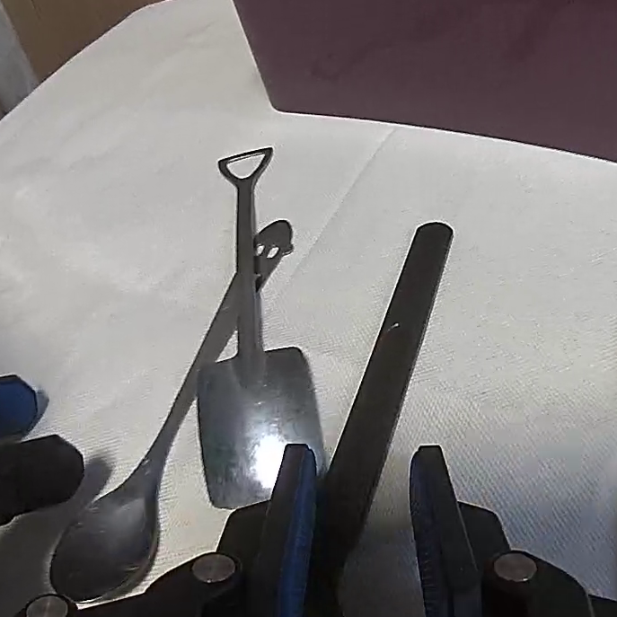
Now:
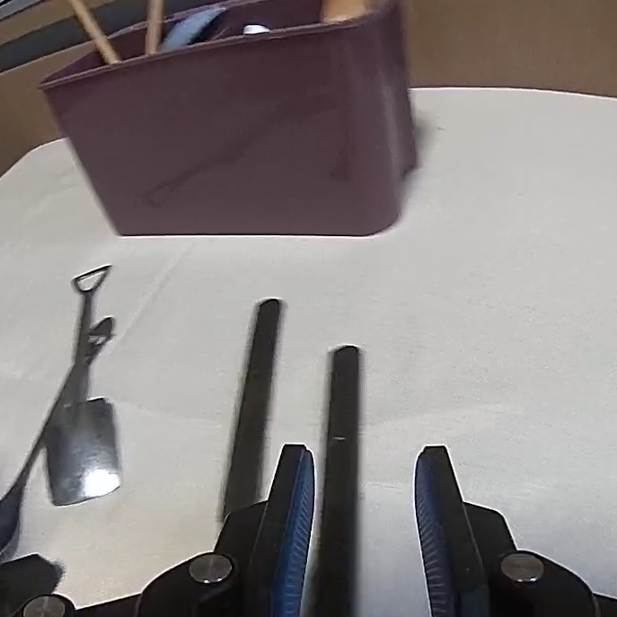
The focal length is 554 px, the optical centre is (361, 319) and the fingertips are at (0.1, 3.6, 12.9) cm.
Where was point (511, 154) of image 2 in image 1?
out of view
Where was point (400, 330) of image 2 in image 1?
out of view
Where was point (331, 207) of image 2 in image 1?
[604, 120]
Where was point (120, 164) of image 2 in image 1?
[289, 18]
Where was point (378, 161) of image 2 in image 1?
out of view
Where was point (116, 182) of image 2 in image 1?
[280, 40]
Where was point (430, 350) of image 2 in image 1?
out of view
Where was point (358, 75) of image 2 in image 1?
out of view
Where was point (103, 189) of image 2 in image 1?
[262, 47]
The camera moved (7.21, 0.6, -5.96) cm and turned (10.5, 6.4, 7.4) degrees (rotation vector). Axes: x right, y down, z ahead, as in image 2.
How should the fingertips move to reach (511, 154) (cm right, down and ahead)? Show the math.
In image 1: out of view, so can't triangulate
Depth by eye ≈ 29.8 cm
Right of the camera ≈ 8.5 cm
Down from the camera ≈ -9.4 cm
Offset = (right, down, depth) − fingertips = (8.5, -9.4, 29.8) − (0.1, 3.6, 12.9) = (8.4, -13.0, 16.9) cm
Would closing now pinch that exact spot? no
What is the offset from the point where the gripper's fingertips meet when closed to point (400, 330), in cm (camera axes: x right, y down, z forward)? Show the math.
In image 1: out of view, so can't triangulate
Depth by eye ≈ 21.3 cm
Right of the camera = (x − centre x) × depth / focal length = (400 − 361) × 21.3 / 554 = 1.5 cm
Down from the camera = (y − centre y) × depth / focal length = (330 − 319) × 21.3 / 554 = 0.4 cm
Offset = (right, down, depth) − fingertips = (1.5, 0.4, 21.3) − (0.1, 3.6, 12.9) = (1.4, -3.2, 8.4) cm
Would closing now pinch that exact spot? no
